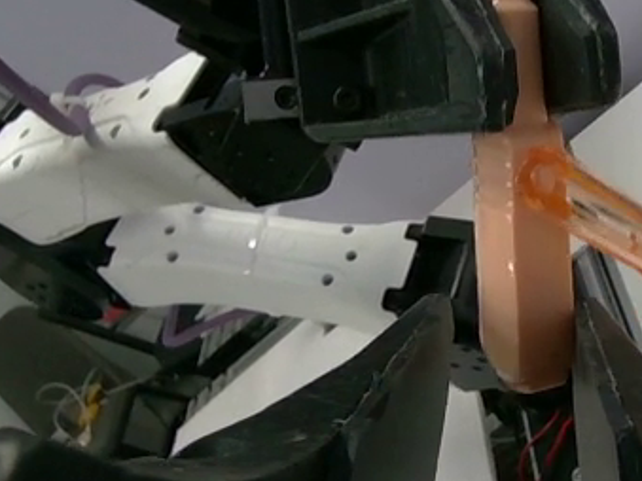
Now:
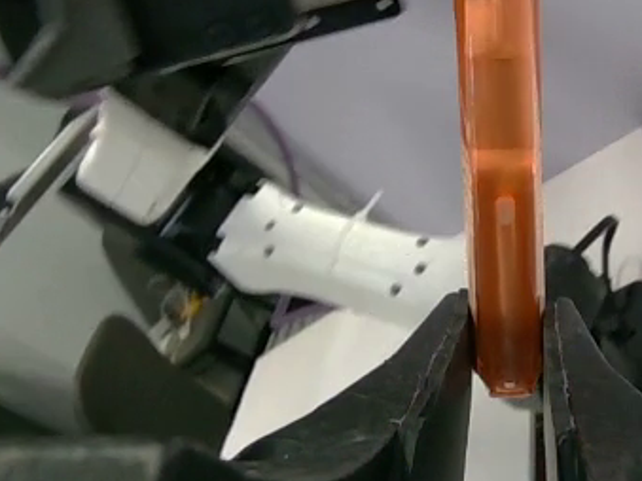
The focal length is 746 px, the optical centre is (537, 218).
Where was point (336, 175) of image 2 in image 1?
hidden
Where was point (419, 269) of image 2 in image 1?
[350, 257]
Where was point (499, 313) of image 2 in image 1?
moved
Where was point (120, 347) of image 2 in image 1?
hidden
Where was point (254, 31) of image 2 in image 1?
moved
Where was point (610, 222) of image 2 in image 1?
hidden
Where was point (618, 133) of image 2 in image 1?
hidden
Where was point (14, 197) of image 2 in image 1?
out of view
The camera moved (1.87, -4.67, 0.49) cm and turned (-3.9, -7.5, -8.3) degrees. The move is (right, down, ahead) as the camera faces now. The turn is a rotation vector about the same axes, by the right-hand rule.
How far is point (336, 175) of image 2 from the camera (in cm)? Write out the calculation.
Match in image 1: hidden, so can't triangulate
Depth by eye ≈ 77.5 cm
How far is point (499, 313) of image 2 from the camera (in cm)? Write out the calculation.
Match in image 1: it moved, so can't triangulate
Depth by eye ≈ 13.0 cm
